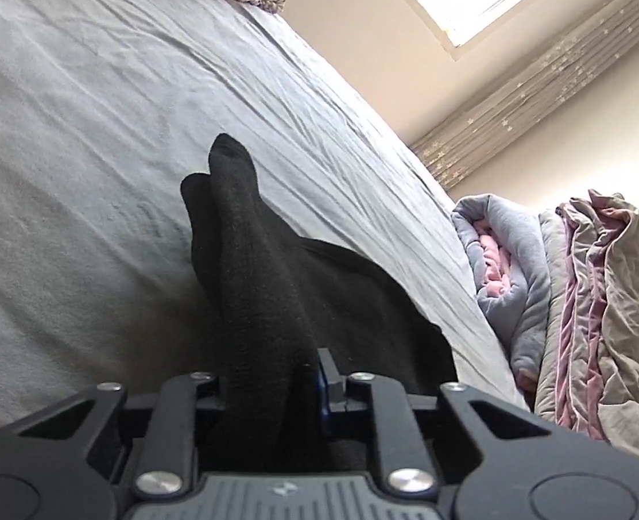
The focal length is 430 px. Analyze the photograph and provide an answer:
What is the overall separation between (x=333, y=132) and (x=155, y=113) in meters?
0.468

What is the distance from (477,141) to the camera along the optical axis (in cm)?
231.3

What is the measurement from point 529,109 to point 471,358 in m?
2.090

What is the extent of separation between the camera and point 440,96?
231.3cm

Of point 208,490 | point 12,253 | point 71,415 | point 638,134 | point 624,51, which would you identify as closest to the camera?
point 208,490

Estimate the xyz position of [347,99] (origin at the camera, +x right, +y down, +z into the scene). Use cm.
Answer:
(7.8, -42.8, 108.4)

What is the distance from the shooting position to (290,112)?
0.632m

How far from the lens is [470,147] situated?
233.5 cm

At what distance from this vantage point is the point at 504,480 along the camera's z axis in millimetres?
59

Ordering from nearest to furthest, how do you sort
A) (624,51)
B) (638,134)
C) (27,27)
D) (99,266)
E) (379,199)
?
(99,266) → (27,27) → (379,199) → (638,134) → (624,51)

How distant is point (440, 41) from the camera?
2.113 m

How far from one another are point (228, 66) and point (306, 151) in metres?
0.166

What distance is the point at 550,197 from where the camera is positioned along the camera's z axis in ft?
6.448

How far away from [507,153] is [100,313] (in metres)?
2.620

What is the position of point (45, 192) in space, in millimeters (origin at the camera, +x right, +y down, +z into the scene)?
(-150, -37, 198)

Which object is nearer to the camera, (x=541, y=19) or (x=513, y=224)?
(x=513, y=224)

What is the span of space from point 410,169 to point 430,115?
4.537 feet

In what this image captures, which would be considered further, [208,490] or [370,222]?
[370,222]

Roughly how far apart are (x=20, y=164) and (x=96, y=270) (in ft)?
0.254

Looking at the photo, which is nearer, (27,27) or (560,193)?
(27,27)

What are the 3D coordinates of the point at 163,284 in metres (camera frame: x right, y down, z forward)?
(-0.092, 0.014, 0.240)

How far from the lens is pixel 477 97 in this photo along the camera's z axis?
2263 mm

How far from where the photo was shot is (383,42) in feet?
6.980
